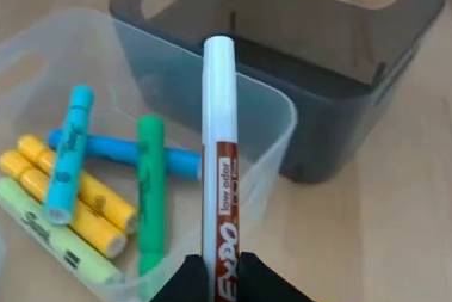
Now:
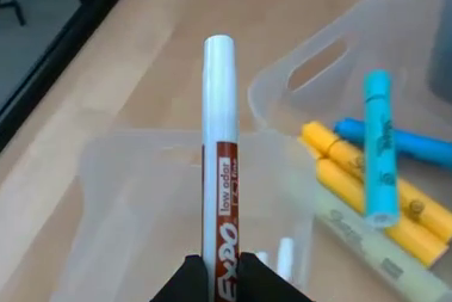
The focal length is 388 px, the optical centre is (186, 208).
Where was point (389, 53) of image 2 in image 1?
[92, 70]
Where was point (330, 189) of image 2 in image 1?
[35, 195]
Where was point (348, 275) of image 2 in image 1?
[48, 274]
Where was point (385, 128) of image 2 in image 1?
[74, 133]
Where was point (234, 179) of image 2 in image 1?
moved
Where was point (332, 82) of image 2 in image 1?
[39, 97]
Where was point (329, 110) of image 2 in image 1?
[50, 124]
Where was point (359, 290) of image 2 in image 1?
[56, 287]
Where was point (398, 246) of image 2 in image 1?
[80, 238]
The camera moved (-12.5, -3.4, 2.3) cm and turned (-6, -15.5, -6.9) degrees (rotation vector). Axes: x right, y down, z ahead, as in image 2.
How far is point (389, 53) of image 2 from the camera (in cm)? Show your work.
Same point in image 1: (92, 70)
Lens distortion: small
Corrected for the turn = (92, 70) rotated by (6, 15.5, 6.9) degrees = (217, 22)
Shift in x = 217 - 389 = -172 px
Pixels from centre = 217 - 186 = 31 px
Depth = (focal length * move right - pixels from centre * move ahead) / shift = (388 * (-12.5) - 31 * 2.3) / (-172) = (-4850 - 71.3) / (-172) = -4921.3 / (-172) = 28.6 cm
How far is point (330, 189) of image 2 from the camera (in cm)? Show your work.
Same point in image 1: (35, 195)
Lens distortion: small
Corrected for the turn = (35, 195) rotated by (6, 15.5, 6.9) degrees = (151, 145)
Shift in x = 151 - 330 = -179 px
Pixels from centre = 151 - 186 = -35 px
Depth = (focal length * move right - pixels from centre * move ahead) / shift = (388 * (-12.5) - (-35) * 2.3) / (-179) = (-4850 - (-80.5)) / (-179) = -4769.5 / (-179) = 26.6 cm
